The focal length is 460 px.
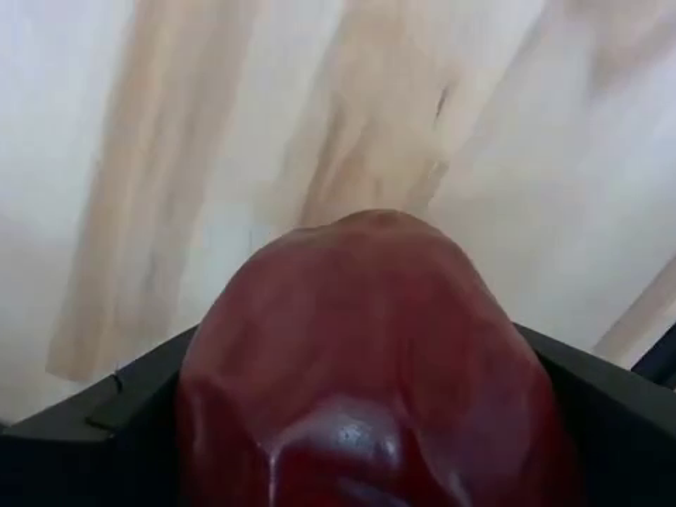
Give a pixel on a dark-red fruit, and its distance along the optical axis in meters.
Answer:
(373, 368), 0.064 meters

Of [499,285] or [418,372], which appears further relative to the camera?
[499,285]

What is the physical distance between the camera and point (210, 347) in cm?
7.3

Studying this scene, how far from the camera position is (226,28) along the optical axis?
0.110m

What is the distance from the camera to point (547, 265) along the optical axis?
5.75 inches

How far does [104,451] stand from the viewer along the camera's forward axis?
0.054m

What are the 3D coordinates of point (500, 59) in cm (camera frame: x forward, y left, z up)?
(11.8, -4.1, 4.9)

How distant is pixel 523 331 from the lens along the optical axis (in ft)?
0.333

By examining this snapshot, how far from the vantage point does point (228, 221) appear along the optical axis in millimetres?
132

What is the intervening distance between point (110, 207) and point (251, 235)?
0.134 ft

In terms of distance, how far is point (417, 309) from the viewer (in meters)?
0.072

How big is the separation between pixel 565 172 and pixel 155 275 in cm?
12.5

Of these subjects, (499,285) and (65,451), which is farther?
(499,285)

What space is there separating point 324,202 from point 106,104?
6.3 cm

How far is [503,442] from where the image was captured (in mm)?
64

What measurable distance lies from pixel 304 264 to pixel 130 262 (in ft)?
0.264

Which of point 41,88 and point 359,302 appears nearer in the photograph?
point 359,302

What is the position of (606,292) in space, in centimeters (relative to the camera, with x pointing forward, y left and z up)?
(15.2, -8.8, -1.3)
